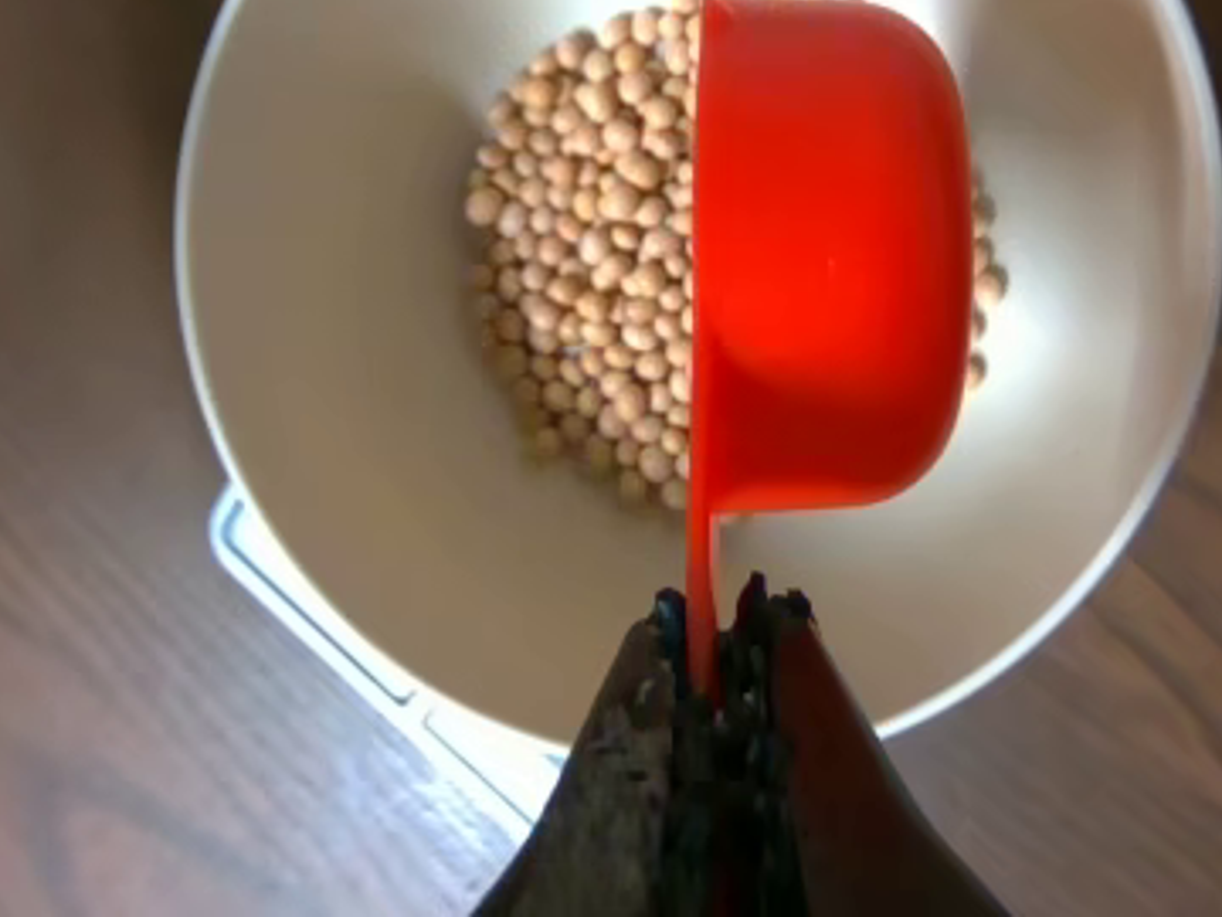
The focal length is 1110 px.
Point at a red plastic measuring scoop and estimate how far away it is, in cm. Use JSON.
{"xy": [829, 164], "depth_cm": 9.5}
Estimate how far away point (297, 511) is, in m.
0.191
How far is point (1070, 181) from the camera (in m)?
0.192
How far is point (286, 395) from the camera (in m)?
0.199
